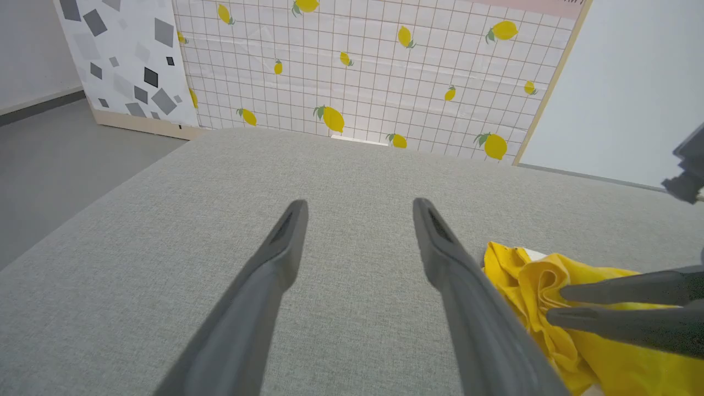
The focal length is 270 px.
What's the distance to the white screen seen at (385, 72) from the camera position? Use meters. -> around 0.875 meters
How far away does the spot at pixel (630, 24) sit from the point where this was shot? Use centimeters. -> around 81.1 centimeters
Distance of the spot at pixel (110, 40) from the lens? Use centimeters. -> around 96.2 centimeters
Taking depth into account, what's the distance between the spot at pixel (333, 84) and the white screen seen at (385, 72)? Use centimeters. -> around 18.4 centimeters
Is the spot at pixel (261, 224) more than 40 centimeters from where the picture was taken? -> no
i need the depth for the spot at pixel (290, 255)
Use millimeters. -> around 82 millimeters
